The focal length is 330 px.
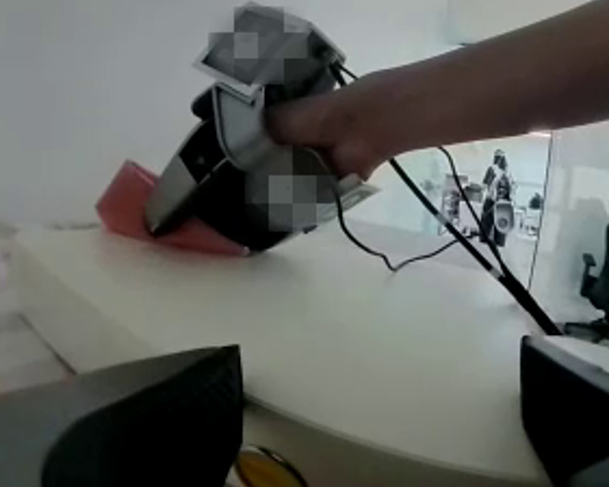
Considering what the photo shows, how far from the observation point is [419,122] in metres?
0.177

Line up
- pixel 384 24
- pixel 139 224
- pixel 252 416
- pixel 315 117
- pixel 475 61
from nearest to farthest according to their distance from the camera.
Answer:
pixel 252 416 → pixel 475 61 → pixel 315 117 → pixel 139 224 → pixel 384 24

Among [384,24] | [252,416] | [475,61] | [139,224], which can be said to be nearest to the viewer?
[252,416]

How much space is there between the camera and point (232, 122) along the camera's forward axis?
198 millimetres

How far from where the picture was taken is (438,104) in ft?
0.546

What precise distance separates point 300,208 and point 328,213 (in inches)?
0.71

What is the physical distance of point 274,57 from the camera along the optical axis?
18.4 cm

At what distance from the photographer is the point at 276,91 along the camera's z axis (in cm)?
20.3

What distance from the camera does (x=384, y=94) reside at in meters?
0.180

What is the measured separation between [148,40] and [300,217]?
0.507 metres

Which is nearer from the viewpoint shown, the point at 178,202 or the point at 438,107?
the point at 438,107

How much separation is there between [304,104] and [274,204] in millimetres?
68

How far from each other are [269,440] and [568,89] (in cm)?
21.0

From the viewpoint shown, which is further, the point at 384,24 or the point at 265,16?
the point at 384,24

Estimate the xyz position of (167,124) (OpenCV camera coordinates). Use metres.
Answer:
(-0.260, -0.210, 0.582)

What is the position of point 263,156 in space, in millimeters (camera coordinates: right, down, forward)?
(-27, -53, 202)

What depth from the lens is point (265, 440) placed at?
94 millimetres

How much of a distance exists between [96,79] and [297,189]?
0.462 meters

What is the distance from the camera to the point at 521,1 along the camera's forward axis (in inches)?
59.11

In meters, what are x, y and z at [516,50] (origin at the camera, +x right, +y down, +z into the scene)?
(0.114, -0.106, 0.134)

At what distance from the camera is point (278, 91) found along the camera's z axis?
0.205m

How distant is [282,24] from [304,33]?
1.6cm

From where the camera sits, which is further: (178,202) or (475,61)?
(178,202)
